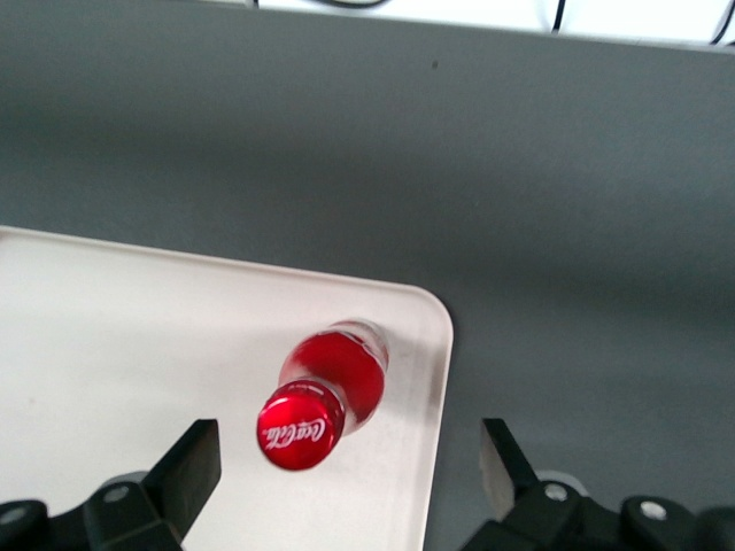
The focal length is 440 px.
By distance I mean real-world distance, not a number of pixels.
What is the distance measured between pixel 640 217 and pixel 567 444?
17.6cm

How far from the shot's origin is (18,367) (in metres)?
0.338

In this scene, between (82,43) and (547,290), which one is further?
(82,43)

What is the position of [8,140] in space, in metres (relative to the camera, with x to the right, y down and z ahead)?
(-0.287, -0.107, 0.346)

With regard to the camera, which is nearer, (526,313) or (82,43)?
(526,313)

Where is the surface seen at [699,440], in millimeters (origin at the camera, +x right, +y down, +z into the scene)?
(236, 118, 316)

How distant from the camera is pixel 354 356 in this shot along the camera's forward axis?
0.747 ft

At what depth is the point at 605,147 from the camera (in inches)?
12.93

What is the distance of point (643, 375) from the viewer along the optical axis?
1.049 feet

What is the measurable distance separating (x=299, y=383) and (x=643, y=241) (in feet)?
0.910

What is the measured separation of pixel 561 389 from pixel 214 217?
11.37 inches

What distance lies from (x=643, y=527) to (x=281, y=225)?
292mm

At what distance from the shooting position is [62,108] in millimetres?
346

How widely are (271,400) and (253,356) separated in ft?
0.509

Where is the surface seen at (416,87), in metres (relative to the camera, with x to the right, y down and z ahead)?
(0.033, -0.144, 0.336)

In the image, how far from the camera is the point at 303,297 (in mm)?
332

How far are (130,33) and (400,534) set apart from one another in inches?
17.17

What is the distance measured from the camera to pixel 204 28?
0.344 metres

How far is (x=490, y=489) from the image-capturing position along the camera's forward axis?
12.3 centimetres

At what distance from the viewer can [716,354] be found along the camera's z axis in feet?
1.044
